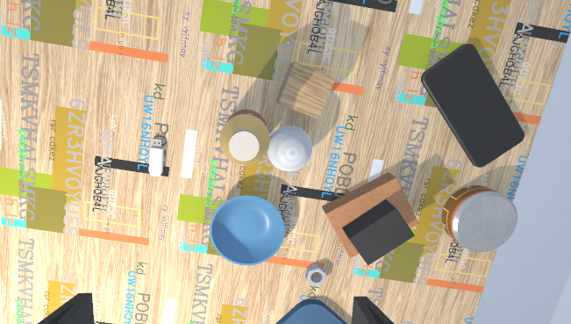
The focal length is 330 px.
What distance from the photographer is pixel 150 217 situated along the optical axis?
446 mm

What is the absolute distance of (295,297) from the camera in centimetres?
49.7

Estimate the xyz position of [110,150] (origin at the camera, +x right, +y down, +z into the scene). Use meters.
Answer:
(-0.236, -0.015, 0.418)

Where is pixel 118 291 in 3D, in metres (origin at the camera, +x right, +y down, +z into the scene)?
(-0.246, 0.190, 0.468)

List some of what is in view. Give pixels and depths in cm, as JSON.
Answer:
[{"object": "block", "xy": [378, 232], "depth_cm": 41.6}, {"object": "plug", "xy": [156, 158], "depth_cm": 41.7}, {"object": "nut", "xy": [316, 279], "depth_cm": 48.7}, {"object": "bottle", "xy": [245, 137], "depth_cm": 31.8}, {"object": "bowl", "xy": [246, 230], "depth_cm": 46.0}, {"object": "cube", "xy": [305, 90], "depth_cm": 37.7}]

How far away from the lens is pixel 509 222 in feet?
1.512

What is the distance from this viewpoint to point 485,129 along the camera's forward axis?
45.6cm

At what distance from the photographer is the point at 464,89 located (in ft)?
1.442

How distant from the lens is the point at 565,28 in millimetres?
443

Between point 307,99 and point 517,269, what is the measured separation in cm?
134.5

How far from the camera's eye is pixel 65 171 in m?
0.418

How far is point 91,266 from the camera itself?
1.490ft
